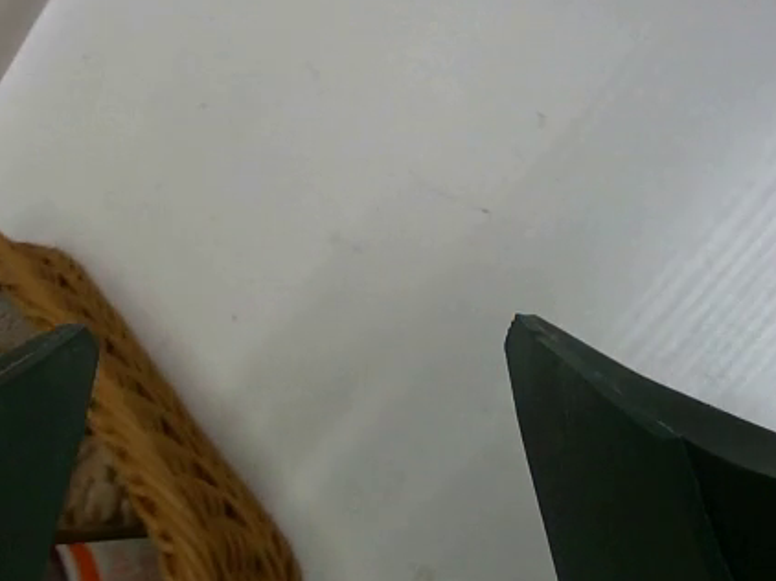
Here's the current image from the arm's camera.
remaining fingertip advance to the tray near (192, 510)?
0.5 cm along the approach axis.
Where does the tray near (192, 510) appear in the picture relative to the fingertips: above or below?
The tray near (192, 510) appears below the fingertips in the picture.
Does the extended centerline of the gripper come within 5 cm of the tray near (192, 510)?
no
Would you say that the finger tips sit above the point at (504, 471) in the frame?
Yes.
